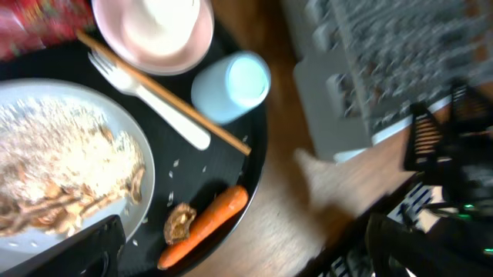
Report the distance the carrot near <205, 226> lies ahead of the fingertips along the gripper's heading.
Roughly 14.7 cm.
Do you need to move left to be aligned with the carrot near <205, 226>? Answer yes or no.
Yes
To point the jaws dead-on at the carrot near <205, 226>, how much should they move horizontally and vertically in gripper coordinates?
4.9 cm to the left and 14.9 cm down.
